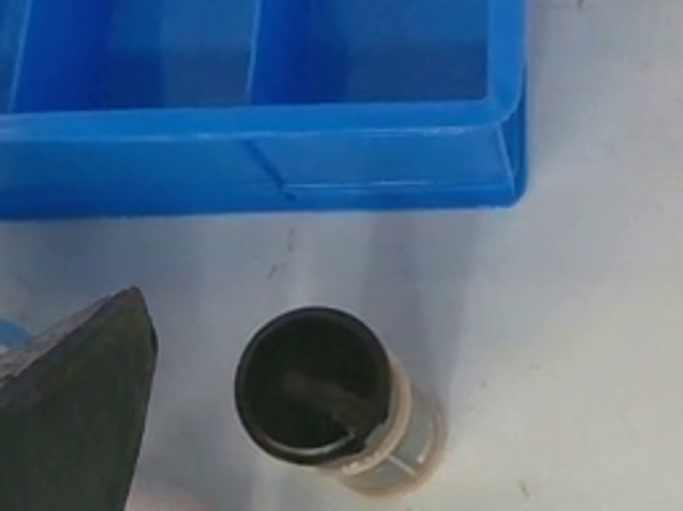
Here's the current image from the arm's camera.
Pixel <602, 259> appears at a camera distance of 0.40 m.
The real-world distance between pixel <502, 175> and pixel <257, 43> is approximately 0.09 m.
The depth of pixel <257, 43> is 0.38 m.
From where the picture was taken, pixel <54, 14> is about 0.42 m away.
